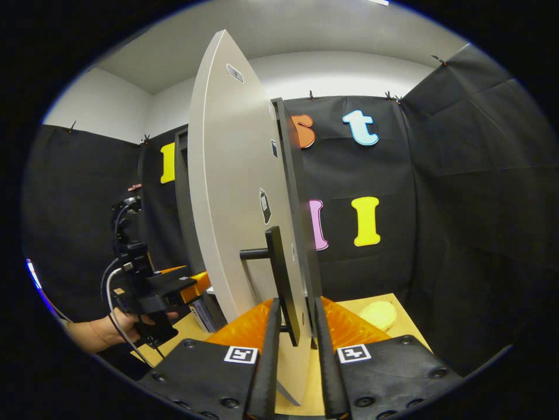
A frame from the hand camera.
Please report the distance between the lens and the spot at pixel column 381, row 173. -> 81.6 cm
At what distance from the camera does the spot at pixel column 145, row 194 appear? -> 99.2 cm
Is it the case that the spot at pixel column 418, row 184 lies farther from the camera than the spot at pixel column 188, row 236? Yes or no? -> yes
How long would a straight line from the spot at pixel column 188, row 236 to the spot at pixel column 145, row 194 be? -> 85.4 cm
